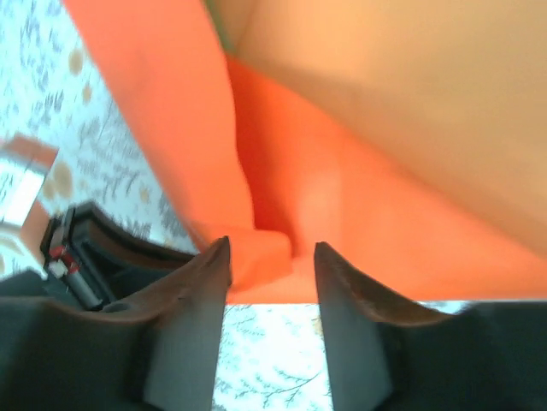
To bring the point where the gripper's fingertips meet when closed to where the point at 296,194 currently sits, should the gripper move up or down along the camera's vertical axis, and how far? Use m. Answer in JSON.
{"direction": "up", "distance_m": 0.026}

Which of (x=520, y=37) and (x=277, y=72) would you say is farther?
(x=277, y=72)

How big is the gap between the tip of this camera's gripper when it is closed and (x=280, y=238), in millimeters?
105

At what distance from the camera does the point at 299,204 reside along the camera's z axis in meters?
0.24

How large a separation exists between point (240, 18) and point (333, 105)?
99 millimetres

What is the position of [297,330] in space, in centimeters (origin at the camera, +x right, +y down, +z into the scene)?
(1.8, 10.0, 26.5)

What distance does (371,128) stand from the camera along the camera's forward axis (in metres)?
0.21

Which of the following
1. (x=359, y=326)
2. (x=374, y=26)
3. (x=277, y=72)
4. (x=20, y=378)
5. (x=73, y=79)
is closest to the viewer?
(x=20, y=378)

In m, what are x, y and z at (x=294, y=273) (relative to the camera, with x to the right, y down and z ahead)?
(0.015, 0.053, 0.257)

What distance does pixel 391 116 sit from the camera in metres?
0.20

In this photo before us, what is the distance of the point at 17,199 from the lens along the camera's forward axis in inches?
7.01

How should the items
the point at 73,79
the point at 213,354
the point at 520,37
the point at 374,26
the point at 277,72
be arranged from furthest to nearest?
the point at 73,79 → the point at 277,72 → the point at 374,26 → the point at 520,37 → the point at 213,354

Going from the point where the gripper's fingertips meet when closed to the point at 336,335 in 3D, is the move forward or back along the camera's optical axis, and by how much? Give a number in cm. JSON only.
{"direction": "back", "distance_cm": 4.9}

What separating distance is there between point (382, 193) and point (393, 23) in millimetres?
100

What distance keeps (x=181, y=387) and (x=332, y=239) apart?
0.558 ft

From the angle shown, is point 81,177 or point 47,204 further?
point 47,204

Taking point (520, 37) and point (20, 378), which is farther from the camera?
point (520, 37)

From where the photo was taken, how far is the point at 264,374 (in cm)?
29.0

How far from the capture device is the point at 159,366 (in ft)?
0.21

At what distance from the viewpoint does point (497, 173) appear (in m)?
0.18

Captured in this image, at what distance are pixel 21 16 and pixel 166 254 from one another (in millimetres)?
372

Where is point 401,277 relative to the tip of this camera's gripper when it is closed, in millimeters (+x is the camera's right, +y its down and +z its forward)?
(83, 28, 66)

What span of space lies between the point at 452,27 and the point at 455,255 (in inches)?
4.99

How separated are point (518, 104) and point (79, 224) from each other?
0.861 feet

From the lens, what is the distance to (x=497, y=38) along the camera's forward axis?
17.1cm

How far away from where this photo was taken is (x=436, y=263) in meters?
0.20

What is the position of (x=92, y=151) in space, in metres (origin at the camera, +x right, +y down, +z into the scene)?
(-0.202, -0.058, 0.370)
